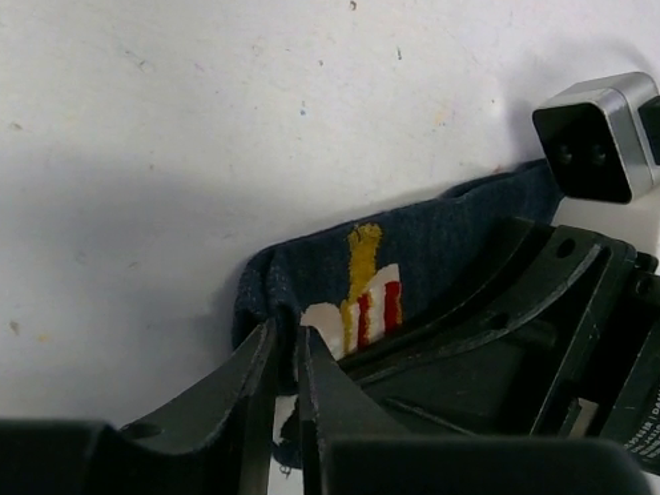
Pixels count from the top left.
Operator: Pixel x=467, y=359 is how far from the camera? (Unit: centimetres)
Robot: Pixel x=467, y=359 sits about 17.6 centimetres away.
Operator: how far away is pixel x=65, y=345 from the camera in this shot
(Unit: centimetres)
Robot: Around 14.0 centimetres.
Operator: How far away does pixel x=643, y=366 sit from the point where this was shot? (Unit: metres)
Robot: I'd estimate 0.164 metres.
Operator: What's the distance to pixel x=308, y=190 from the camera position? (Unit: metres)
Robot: It's 0.179 metres away.
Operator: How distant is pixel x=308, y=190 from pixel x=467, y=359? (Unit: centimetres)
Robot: Close to 7.9 centimetres.
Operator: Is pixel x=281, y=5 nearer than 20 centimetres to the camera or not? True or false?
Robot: true
